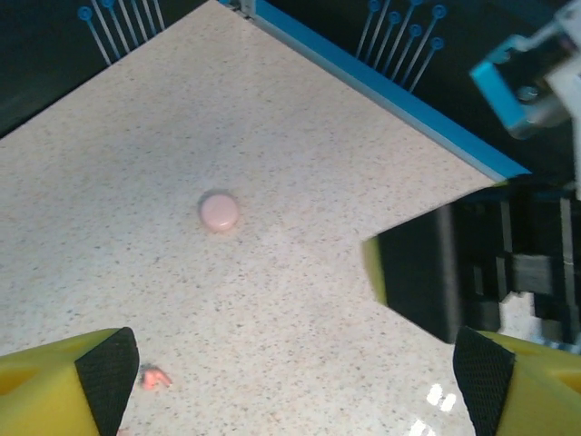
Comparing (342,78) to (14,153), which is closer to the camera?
(14,153)

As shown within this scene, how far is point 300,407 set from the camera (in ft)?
1.244

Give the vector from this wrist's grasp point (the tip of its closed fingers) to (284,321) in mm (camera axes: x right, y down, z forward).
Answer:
(-8, 87, 322)

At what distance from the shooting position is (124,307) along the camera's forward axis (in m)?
0.404

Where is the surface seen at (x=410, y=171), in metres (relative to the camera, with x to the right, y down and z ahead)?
(0.176, -0.068, 0.516)

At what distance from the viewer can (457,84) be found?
522 millimetres

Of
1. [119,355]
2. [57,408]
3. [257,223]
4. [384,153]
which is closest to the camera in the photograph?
[57,408]

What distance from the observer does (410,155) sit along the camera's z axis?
1.726ft

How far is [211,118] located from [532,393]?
0.516 m

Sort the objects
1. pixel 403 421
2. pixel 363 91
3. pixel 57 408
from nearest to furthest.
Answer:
pixel 57 408 → pixel 403 421 → pixel 363 91

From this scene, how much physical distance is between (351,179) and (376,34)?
9.58 inches

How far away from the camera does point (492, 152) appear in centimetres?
55.2

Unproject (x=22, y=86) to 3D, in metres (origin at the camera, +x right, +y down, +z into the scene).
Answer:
(-0.353, -0.172, 0.460)

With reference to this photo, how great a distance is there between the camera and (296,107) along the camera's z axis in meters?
0.543

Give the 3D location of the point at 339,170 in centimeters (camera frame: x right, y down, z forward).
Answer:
(7.1, -6.7, 50.5)

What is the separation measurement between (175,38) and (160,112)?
0.502 feet

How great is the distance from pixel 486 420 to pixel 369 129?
0.499 metres

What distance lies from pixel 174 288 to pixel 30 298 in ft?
0.528

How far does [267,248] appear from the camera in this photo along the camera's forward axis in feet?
1.472

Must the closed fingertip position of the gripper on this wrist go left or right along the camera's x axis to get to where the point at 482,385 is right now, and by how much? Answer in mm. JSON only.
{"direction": "right", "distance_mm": 43}

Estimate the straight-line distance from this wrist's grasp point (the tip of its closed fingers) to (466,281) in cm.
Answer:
8.8

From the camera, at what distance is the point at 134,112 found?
514 mm

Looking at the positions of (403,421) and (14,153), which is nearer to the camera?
(403,421)

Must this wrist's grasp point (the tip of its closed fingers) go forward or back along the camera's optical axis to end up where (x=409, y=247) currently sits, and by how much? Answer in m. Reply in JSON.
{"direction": "forward", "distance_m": 0.061}

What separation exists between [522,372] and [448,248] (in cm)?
7.9

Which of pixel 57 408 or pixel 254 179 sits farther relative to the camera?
pixel 254 179

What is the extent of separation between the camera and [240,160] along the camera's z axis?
497 millimetres
